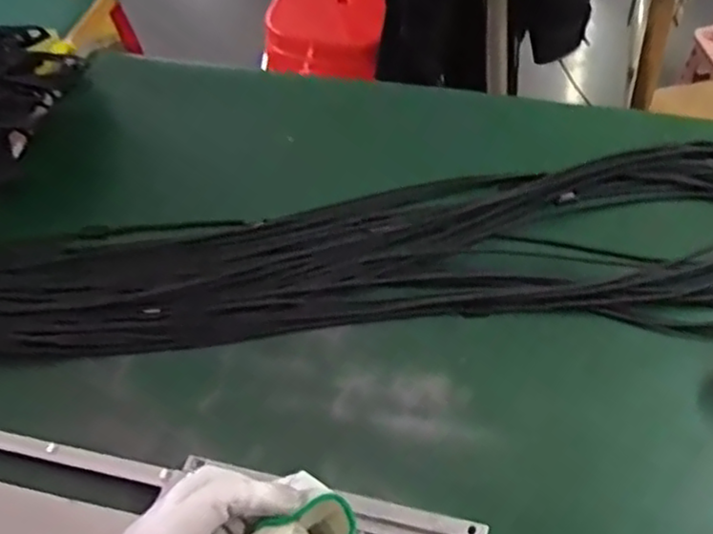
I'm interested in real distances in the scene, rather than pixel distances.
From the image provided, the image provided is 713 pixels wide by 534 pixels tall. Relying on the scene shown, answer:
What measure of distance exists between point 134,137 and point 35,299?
19.6 centimetres

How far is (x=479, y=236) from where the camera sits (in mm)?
544

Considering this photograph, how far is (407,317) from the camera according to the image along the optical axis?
52.2cm

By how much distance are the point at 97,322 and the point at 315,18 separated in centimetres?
97.4

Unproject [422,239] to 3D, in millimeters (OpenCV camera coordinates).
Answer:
(58, -21, 550)

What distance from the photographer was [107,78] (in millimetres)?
696

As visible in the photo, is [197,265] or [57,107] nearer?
[197,265]

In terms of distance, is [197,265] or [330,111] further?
[330,111]

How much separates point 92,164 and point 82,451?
29.5cm

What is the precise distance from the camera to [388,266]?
0.543 m

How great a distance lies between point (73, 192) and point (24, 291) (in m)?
0.121

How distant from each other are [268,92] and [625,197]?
14.08 inches

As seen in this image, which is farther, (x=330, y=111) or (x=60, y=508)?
(x=330, y=111)

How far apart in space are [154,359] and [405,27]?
0.670m

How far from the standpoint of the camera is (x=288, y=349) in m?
0.524

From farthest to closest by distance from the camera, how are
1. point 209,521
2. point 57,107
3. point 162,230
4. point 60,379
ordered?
point 57,107 → point 162,230 → point 60,379 → point 209,521

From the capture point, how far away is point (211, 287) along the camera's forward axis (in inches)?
21.81

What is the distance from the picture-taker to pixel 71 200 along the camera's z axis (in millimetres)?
655

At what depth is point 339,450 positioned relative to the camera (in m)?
0.462

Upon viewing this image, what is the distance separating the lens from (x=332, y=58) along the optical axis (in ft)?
4.636

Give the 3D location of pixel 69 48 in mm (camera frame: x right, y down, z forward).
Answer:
(-272, -213, 753)

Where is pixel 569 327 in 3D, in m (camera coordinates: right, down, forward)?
(0.161, 0.046, 0.475)

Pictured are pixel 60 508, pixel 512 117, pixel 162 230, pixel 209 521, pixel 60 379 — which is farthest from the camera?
pixel 512 117
